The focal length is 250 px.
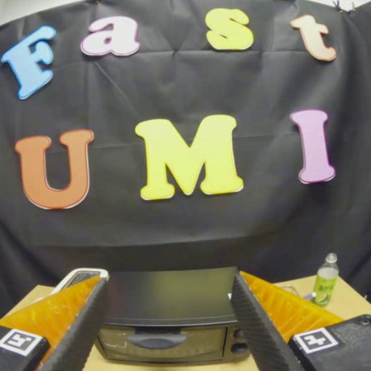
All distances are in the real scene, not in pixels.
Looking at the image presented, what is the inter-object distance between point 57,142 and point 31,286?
72.0 centimetres

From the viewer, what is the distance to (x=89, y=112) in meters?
0.85

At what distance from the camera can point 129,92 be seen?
0.86m

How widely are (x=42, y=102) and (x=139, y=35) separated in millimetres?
512

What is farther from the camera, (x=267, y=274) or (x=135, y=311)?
(x=267, y=274)

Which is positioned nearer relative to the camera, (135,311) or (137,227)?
(135,311)

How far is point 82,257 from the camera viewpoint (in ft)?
2.77

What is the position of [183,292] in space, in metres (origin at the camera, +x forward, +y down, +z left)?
(0.516, 0.279, 0.002)

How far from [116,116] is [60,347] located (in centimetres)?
89.8

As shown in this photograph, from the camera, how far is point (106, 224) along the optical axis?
2.795ft

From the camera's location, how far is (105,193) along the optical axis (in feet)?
2.80

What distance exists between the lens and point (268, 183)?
88.7 cm

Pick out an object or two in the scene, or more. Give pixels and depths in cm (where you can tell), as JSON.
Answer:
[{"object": "horizontal handle", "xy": [157, 339], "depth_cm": 40.0}, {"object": "small clear bottle", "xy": [325, 280]}]

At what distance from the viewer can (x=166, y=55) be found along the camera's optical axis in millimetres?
855

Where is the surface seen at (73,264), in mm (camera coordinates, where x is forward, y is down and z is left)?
(841, 350, 425)

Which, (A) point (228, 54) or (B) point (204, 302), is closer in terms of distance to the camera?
(B) point (204, 302)

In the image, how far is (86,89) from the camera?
843 mm

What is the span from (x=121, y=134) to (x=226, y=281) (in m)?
0.66
